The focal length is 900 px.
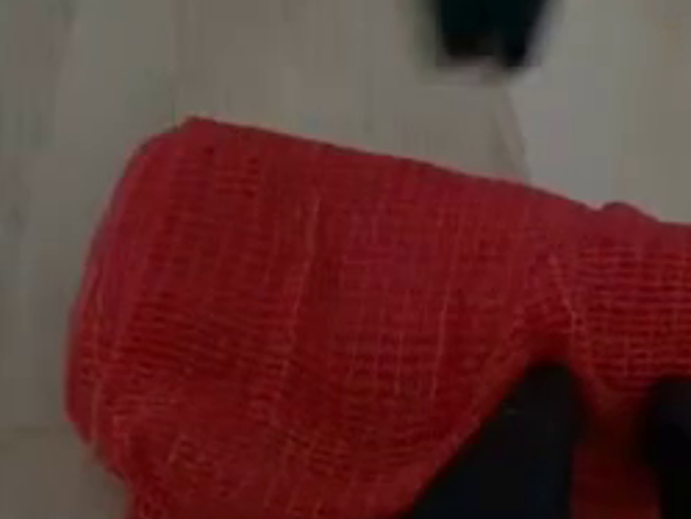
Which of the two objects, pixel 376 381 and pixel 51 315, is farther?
pixel 51 315

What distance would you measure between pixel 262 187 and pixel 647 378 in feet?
0.185

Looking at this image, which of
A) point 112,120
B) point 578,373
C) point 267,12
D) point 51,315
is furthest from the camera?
point 267,12

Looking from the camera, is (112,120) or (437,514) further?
(112,120)

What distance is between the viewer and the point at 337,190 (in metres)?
0.125

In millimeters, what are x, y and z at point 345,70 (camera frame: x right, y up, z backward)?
(1, 38, -186)

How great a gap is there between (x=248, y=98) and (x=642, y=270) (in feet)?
0.304

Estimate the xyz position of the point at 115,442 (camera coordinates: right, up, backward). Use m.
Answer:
(-0.026, -0.021, -0.112)

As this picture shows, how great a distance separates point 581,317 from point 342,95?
3.44 inches

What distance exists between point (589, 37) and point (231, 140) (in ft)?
0.356

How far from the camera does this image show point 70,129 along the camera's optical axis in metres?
0.168

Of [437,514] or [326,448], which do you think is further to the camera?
[326,448]

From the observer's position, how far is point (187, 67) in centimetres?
18.1

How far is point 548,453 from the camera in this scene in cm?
8.0

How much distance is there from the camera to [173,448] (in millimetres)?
110

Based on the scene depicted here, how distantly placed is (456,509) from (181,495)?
48 millimetres

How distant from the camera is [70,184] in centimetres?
16.0

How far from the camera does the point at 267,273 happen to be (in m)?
0.118

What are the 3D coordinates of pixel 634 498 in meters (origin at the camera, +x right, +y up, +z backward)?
(0.036, -0.030, -0.109)

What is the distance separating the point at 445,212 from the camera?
12.2 centimetres

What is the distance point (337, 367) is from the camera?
0.366ft

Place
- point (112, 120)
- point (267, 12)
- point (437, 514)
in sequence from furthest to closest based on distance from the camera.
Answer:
point (267, 12)
point (112, 120)
point (437, 514)
